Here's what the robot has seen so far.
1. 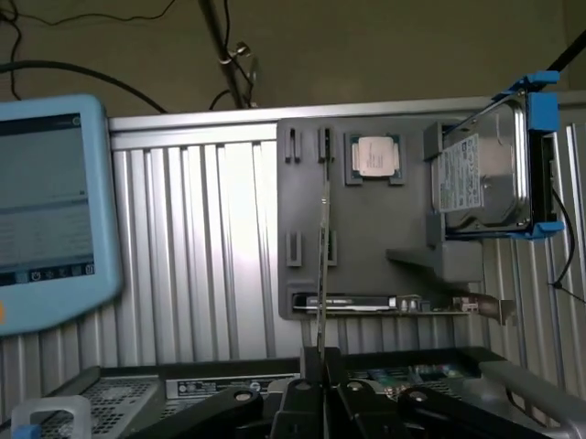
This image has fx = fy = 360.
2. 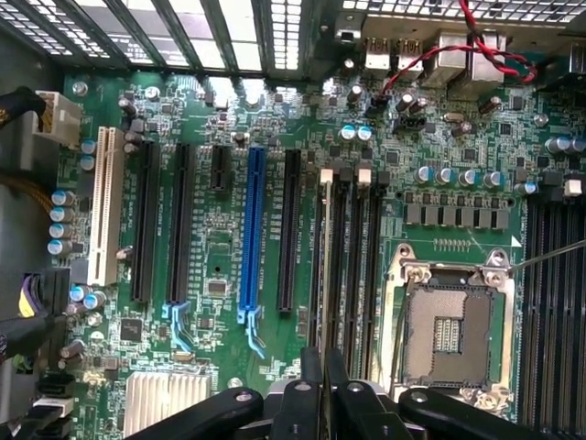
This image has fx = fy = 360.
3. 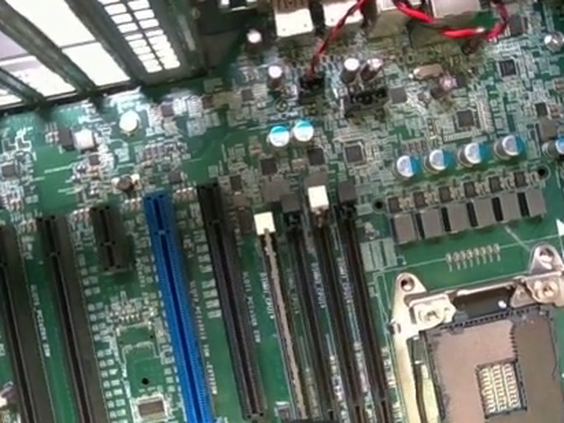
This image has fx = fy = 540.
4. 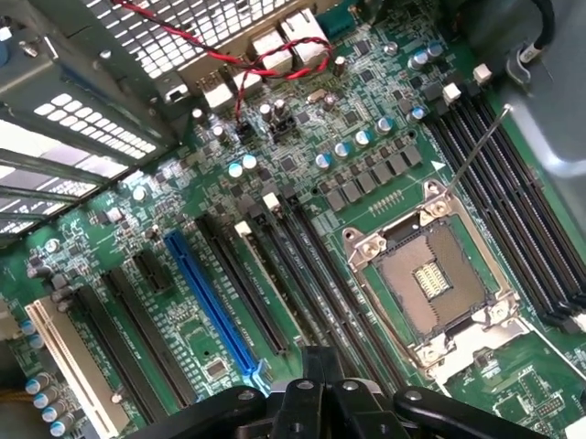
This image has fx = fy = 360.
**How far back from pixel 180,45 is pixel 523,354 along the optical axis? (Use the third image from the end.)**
Roughly 3.1 cm farther from the camera.

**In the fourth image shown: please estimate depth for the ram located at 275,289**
Depth: 20.7 cm.

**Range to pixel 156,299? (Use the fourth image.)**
Maybe 21.0 cm.

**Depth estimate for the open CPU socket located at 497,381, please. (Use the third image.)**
About 21.0 cm from the camera.

